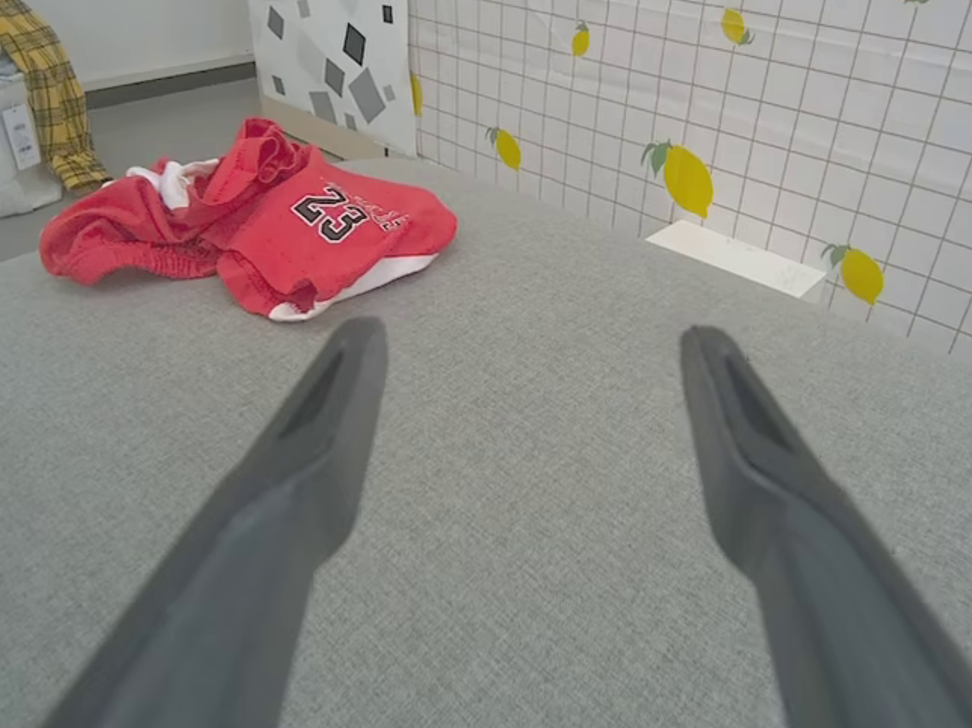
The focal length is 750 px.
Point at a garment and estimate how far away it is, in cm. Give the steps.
Location: (250, 216)
Endpoints: (103, 188), (440, 252)
Span in pixels = sqrt((440 - 103)^2 + (252 - 188)^2) = 343 px
Actual span ≈ 19.9 cm
Depth = focal length * actual span / span in pixels = 750 * 19.9 / 343 = 43.5 cm
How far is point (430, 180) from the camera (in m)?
0.613
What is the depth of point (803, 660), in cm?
6.8
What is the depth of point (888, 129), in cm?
82.8
